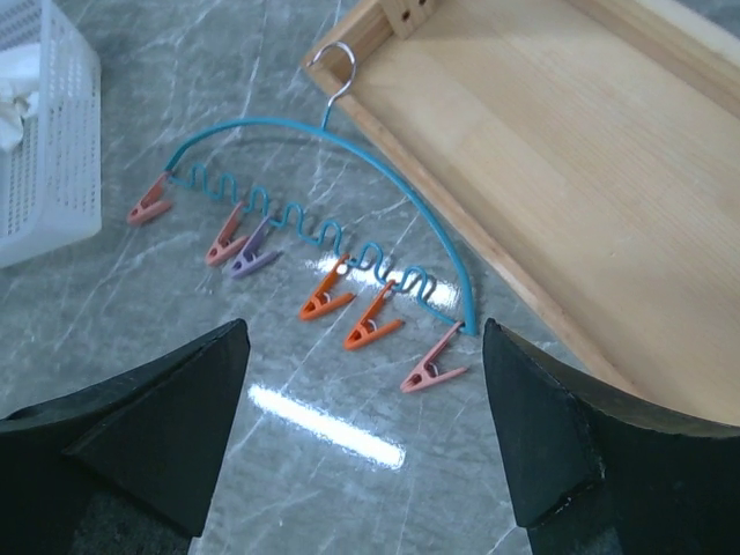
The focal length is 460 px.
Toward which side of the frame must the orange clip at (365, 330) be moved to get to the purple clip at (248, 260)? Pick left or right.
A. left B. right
A.

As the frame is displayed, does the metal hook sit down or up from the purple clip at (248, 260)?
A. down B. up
B.

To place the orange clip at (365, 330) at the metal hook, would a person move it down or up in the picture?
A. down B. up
B.

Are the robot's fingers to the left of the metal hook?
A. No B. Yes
A.

